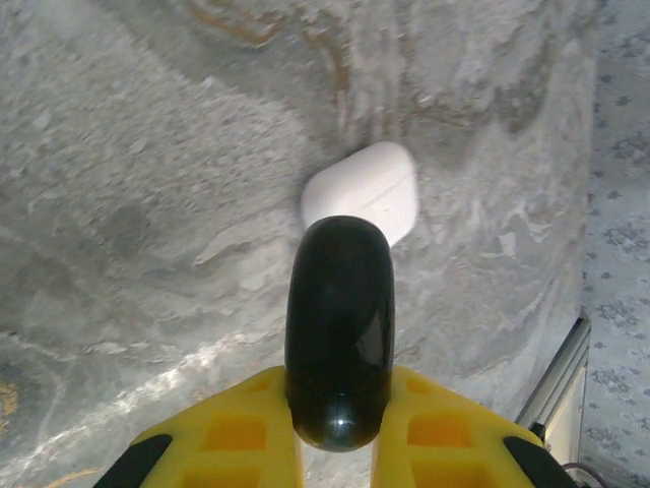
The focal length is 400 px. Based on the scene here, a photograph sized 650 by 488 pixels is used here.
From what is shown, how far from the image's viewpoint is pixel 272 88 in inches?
5.50

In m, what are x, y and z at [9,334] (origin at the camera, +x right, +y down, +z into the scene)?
(-0.079, 0.022, 0.097)

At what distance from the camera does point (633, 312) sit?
21.43 inches

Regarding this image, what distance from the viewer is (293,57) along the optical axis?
0.472ft

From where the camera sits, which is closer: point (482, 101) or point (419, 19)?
point (419, 19)

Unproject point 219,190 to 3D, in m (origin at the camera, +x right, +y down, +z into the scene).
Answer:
(-0.036, -0.018, 0.131)

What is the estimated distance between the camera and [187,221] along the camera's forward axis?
125 mm

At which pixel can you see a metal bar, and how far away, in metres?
[558, 377], 0.501 metres

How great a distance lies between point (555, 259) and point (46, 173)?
43.9 cm

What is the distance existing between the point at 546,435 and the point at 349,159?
1.650 ft

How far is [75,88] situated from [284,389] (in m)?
0.090

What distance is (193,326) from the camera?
13.2cm

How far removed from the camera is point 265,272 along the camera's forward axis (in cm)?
15.0

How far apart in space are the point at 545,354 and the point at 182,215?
0.446 meters

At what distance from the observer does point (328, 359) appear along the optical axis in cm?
6.6

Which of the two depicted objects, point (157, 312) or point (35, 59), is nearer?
point (35, 59)

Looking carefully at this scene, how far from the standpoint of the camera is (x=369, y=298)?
71 millimetres
